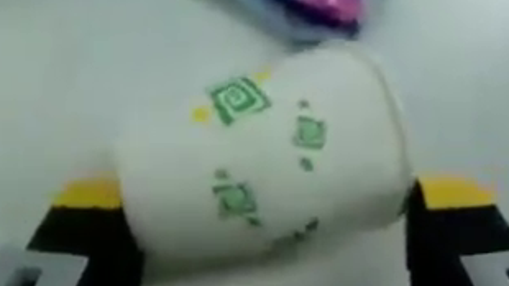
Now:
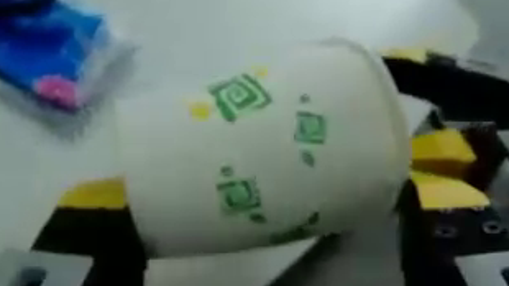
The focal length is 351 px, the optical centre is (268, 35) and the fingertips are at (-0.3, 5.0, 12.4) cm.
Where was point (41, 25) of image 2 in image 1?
out of view
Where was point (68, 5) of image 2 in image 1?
out of view
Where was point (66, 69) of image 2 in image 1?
out of view
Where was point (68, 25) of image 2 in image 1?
out of view
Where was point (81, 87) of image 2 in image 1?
out of view
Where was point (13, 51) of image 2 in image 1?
out of view
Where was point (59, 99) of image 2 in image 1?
[335, 10]
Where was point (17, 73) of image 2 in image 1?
out of view
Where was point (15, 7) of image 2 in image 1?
out of view
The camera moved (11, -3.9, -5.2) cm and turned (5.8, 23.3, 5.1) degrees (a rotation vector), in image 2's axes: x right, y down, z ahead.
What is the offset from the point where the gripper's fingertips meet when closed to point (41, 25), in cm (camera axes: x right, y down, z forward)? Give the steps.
Match in image 1: out of view, so can't triangulate
Estimated depth ≈ 23.2 cm
Right of the camera ≈ -17.7 cm
Down from the camera ≈ -0.8 cm
Offset = (right, down, depth) - fingertips = (-17.7, -0.8, 23.2) - (-0.3, 5.0, 12.4) = (-17.4, -5.8, 10.8) cm
Would the fingertips close on that exact spot? no
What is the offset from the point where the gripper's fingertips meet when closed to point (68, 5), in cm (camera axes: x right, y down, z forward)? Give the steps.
Match in image 1: out of view, so can't triangulate
Estimated depth ≈ 27.0 cm
Right of the camera ≈ -17.5 cm
Down from the camera ≈ -2.6 cm
Offset = (right, down, depth) - fingertips = (-17.5, -2.6, 27.0) - (-0.3, 5.0, 12.4) = (-17.2, -7.6, 14.6) cm
Would the fingertips close on that exact spot? no
